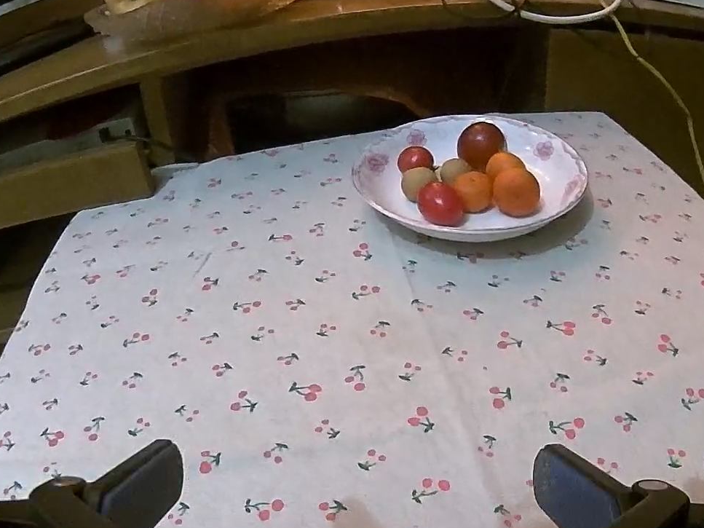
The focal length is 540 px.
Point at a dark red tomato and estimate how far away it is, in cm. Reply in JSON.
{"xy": [439, 202], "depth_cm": 37.5}
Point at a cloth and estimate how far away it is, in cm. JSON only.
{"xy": [358, 386], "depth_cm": 30.0}
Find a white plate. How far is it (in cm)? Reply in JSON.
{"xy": [560, 172], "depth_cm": 40.3}
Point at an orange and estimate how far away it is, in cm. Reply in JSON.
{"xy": [516, 188], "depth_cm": 37.0}
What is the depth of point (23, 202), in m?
0.475
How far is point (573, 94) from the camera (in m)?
0.520
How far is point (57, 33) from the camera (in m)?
0.599
